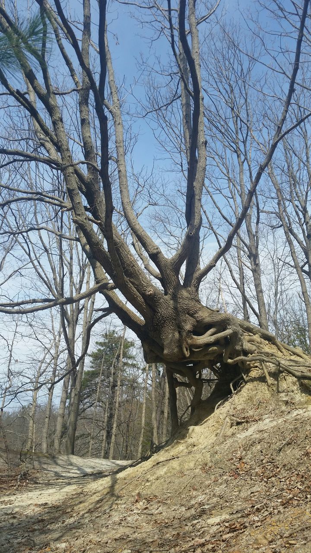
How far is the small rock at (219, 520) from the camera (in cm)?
389.1
